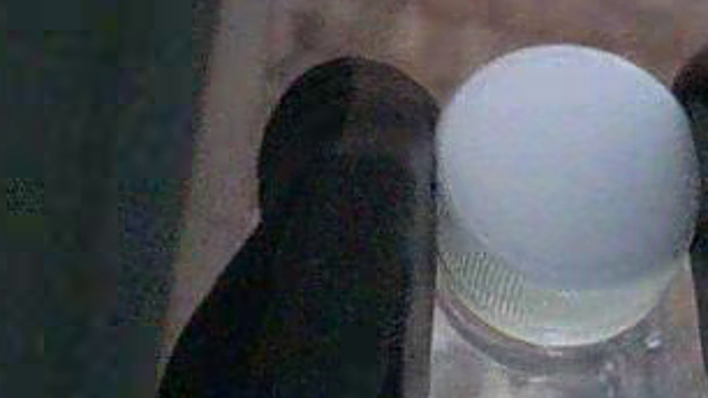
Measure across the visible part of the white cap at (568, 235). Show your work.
Actual size ≈ 3.0 cm
Endpoints: (568, 47), (568, 343)
Size in the image = 343 − 47 = 296 px
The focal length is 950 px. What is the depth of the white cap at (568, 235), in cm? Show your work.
Depth = focal length × actual size / size in the image = 950 × 3.0 / 296 = 9.6 cm
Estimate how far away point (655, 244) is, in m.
0.089
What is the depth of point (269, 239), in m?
0.070
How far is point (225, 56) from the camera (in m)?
0.726
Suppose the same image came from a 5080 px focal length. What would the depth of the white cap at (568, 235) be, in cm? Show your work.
Depth = focal length × actual size / size in the image = 5080 × 3.0 / 296 = 51.5 cm
